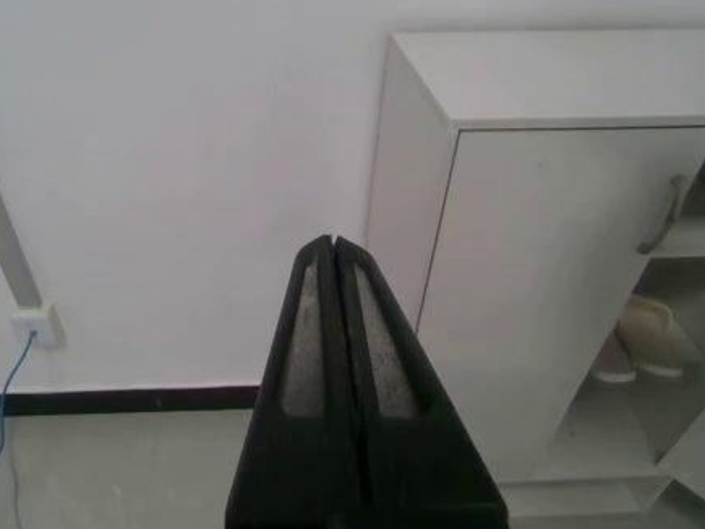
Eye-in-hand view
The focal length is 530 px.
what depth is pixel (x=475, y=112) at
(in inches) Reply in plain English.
The z-distance from the camera to pixel (x=475, y=112) is 17 in.
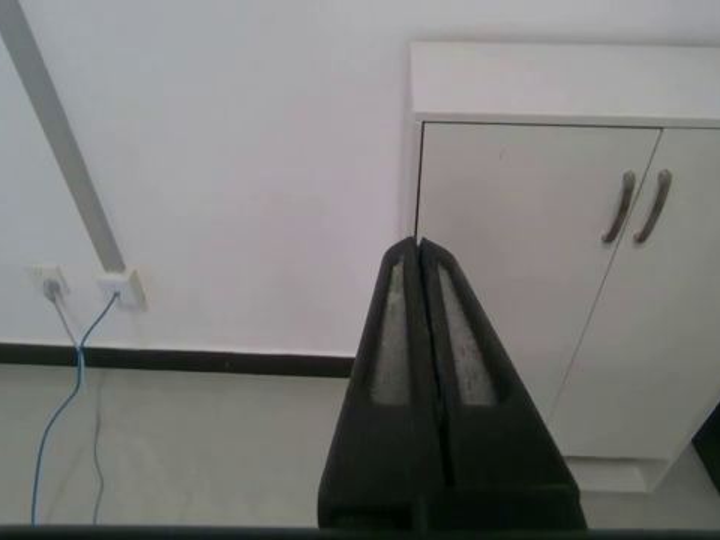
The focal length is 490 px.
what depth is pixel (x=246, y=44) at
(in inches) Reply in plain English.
The z-distance from the camera to pixel (x=246, y=44) is 27 in.
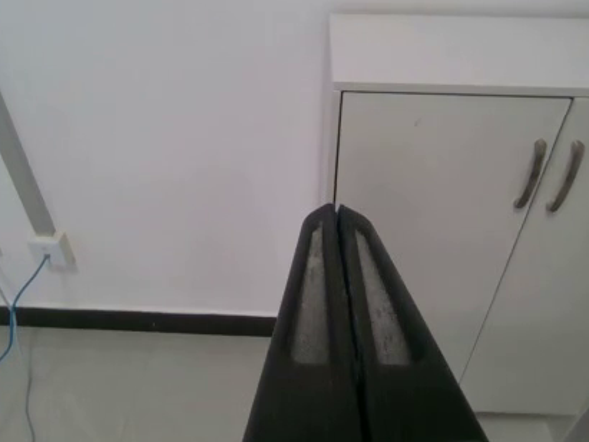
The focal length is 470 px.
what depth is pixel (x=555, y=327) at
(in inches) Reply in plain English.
The z-distance from the camera to pixel (x=555, y=327) is 27 in.
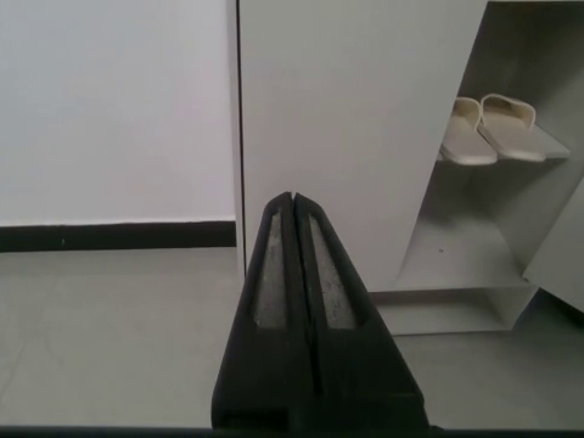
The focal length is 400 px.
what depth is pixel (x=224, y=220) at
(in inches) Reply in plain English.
The z-distance from the camera to pixel (x=224, y=220) is 33 in.
